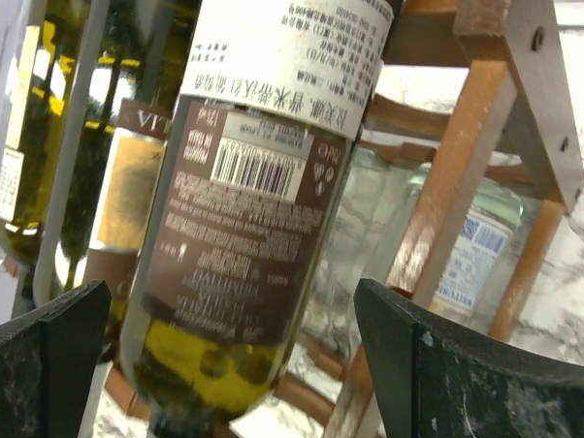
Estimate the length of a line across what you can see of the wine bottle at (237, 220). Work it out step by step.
True span ≈ 6.3 cm
Edge pixels: (155, 195), (320, 246)
Span in pixels = √((320 - 155)² + (246 - 195)²) = 173 px
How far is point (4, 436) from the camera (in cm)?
8.5
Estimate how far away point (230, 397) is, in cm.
15.8
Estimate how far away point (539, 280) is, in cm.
32.5
